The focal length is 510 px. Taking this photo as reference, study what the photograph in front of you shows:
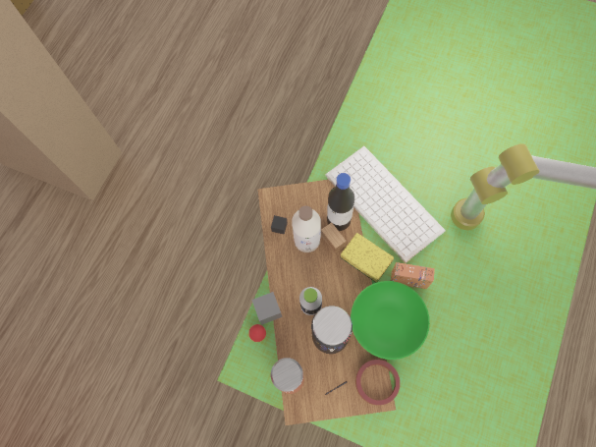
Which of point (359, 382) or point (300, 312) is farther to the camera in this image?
point (300, 312)

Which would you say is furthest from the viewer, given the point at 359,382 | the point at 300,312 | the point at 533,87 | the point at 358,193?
the point at 533,87

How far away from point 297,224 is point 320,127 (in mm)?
1237

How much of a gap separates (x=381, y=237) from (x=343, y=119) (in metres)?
0.35

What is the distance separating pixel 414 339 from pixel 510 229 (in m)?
0.37

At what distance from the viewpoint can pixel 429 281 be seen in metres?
1.15

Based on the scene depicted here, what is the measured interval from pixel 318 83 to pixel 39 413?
1774 millimetres

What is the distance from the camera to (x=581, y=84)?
1392 mm

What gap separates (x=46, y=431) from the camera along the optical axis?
1865 mm

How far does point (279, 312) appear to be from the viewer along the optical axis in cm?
114.7

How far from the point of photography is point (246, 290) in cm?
202.7

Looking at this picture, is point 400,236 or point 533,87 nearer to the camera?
point 400,236

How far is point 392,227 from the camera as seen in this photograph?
1248 millimetres

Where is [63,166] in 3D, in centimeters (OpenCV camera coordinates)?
(-88.2, -21.4, 191.6)

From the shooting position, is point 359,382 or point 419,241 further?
point 419,241

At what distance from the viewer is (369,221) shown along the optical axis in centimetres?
125.9

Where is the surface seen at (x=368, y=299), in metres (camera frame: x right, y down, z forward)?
(0.164, 0.175, 1.184)

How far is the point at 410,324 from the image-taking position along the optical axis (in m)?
1.17

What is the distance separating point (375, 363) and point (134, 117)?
1710mm

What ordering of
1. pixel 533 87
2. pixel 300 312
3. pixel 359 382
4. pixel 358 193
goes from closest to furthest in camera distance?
pixel 359 382
pixel 300 312
pixel 358 193
pixel 533 87

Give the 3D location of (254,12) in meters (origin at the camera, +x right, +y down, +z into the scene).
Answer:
(-0.212, -1.038, 2.522)

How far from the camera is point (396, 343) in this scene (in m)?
1.16

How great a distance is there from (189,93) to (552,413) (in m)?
1.98
